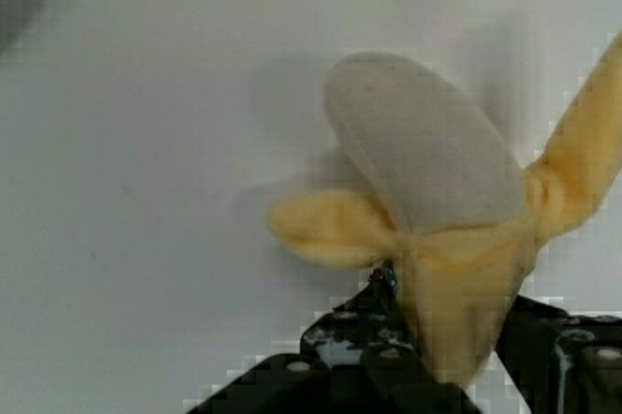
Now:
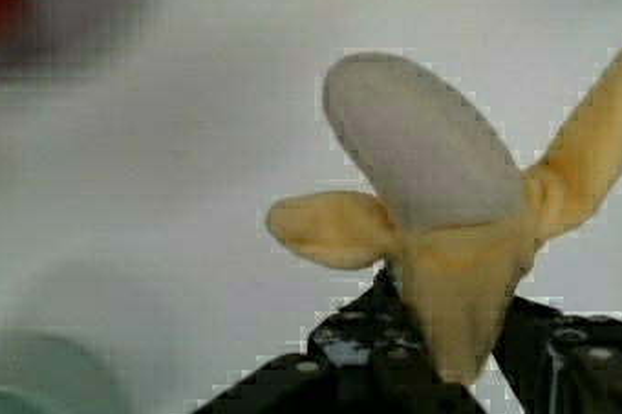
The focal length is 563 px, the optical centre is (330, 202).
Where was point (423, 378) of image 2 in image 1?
on the gripper
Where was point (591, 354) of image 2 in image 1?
on the gripper
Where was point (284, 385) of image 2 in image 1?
on the gripper
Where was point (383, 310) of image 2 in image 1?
on the gripper
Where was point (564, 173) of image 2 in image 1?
moved
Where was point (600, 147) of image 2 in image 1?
moved
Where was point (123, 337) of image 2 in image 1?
out of view
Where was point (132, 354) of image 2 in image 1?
out of view
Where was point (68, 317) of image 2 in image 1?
out of view
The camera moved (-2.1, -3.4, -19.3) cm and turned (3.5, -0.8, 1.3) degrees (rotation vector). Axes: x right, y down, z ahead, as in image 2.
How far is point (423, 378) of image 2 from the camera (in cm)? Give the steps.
Match in image 1: it moves with the camera, so can't triangulate
Estimated depth ≈ 10.2 cm
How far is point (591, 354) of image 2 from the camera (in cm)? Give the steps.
Match in image 1: it moves with the camera, so can't triangulate
Estimated depth ≈ 11.6 cm
